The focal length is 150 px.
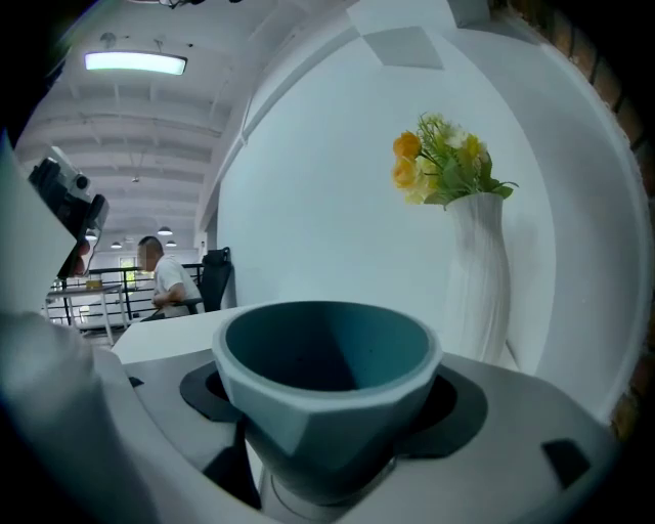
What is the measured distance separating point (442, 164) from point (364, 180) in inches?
11.83

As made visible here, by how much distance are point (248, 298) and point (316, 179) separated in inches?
36.10

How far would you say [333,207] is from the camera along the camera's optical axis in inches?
18.82

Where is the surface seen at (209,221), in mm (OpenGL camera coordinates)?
(-2947, 1059, -3244)

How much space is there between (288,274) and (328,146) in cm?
53.2

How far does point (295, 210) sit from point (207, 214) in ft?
11.406

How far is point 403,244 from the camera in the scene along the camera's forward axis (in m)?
0.339

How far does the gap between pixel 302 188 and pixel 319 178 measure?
9.7 centimetres

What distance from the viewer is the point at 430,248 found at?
0.297 meters

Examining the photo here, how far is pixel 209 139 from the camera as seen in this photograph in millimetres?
2072

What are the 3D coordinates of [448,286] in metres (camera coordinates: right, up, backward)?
(0.249, -0.046, -0.269)

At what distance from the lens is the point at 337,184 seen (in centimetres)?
46.3

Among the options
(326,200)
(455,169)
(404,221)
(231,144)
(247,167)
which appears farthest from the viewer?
(231,144)

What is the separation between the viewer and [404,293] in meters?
0.340

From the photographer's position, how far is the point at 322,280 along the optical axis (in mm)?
519

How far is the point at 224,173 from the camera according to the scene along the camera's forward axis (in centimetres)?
160.0

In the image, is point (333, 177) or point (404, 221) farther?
point (333, 177)

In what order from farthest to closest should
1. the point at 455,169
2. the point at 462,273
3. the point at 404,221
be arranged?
the point at 404,221
the point at 462,273
the point at 455,169

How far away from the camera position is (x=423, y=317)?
12.10 inches

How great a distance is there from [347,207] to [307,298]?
0.355 metres

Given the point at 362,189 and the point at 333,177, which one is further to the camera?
the point at 333,177

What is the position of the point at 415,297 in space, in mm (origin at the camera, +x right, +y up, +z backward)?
(201, -77, -323)

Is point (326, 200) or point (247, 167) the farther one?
point (247, 167)
